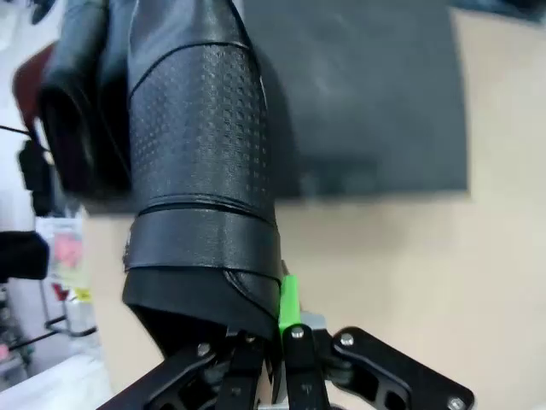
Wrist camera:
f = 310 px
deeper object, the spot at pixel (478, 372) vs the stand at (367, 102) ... The spot at pixel (478, 372).
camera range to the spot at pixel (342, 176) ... 11.2 inches.
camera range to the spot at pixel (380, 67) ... 10.0 inches.
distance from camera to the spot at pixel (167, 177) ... 4.3 inches.
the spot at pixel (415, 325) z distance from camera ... 13.0 inches.
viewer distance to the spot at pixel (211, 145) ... 4.4 inches.
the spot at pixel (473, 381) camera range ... 12.3 inches.
